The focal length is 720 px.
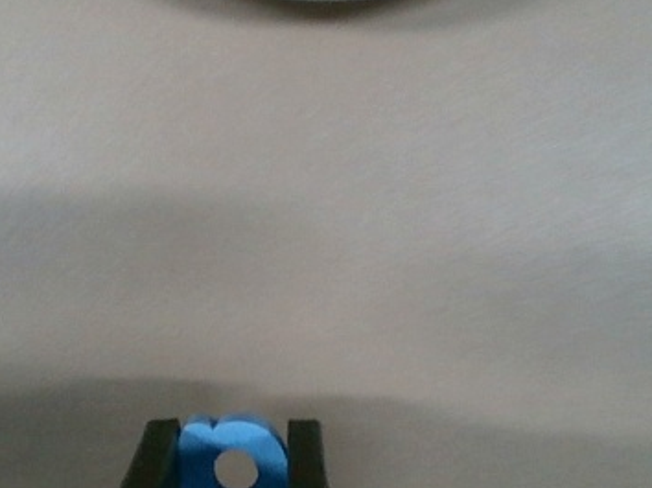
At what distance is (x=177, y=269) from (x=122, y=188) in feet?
0.093

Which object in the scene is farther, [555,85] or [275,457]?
[555,85]

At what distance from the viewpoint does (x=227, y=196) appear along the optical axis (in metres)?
0.202

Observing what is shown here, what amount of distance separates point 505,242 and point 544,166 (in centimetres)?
2.4

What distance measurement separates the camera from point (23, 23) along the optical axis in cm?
19.9

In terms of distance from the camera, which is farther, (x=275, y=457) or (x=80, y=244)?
(x=80, y=244)

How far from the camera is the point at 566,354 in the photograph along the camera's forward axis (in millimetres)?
205

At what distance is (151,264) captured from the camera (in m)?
0.203

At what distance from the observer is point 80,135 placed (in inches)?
7.90

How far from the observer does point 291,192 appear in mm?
202

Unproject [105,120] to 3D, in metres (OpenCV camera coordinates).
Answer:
(-0.064, -0.036, 0.200)

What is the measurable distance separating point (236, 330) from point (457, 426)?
0.067 meters

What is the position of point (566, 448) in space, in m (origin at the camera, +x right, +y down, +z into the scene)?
(0.067, 0.057, 0.206)

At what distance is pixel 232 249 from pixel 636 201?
0.114m

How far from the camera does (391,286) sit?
20.4 cm

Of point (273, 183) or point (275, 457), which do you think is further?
point (273, 183)

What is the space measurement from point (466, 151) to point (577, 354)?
0.211 feet

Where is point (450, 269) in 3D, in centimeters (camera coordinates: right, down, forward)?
(3.5, 0.7, 20.4)

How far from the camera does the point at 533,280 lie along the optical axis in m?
0.204

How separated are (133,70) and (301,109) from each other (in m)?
0.050

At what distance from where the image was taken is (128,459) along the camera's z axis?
0.205 meters
